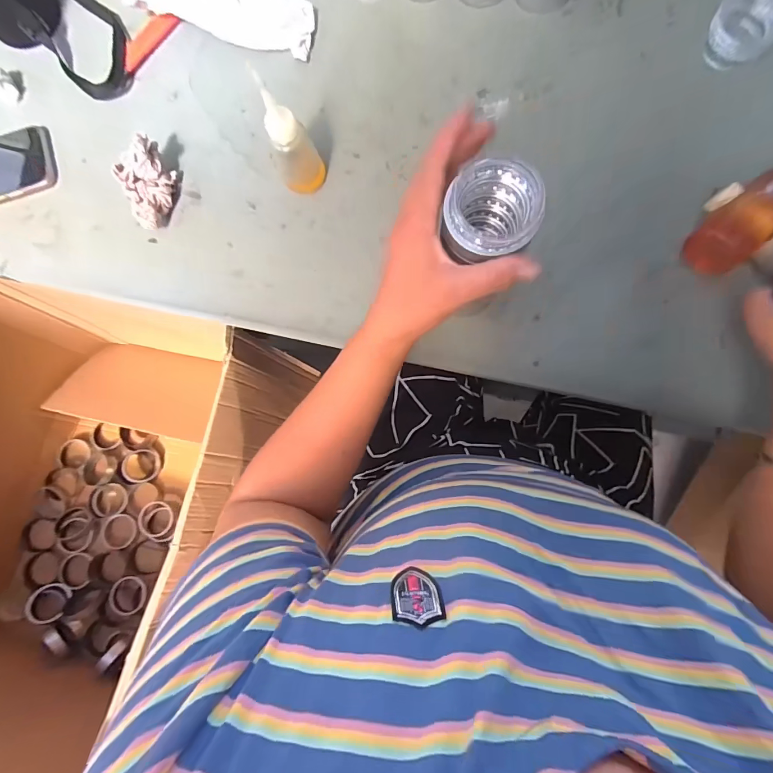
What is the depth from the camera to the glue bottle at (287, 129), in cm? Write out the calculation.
Opposite edges: (248, 65), (318, 190)
Actual size across the view ≈ 14.5 cm
Size in pixels = √((318 - 248)² + (190 - 65)²) = 143 px
Focal length ≈ 390 px
Depth = focal length · actual size / size in pixels = 390 · 14.5 / 143 = 39.5 cm
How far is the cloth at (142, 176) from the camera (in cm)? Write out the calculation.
Opposite edges: (121, 155), (170, 220)
Actual size across the view ≈ 9.4 cm
Size in pixels = √((170 - 121)² + (220 - 155)²) = 81 px
Depth = focal length · actual size / size in pixels = 390 · 9.4 / 81 = 45.3 cm
